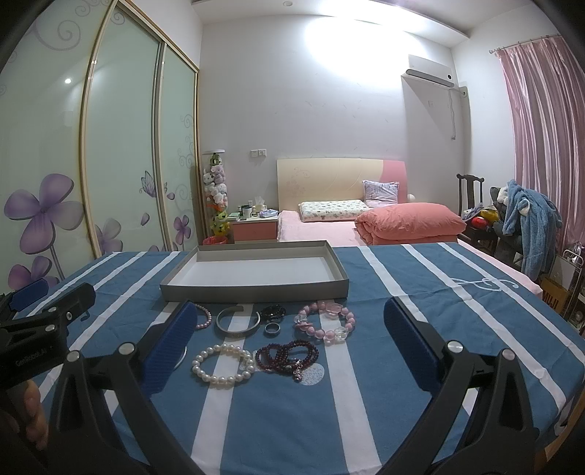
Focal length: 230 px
The spot at (276,143) or the table near (456,311), which one's closer? -> the table near (456,311)
Where in the image can you see the shallow grey tray? -> (252,291)
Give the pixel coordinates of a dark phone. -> no dark phone in view
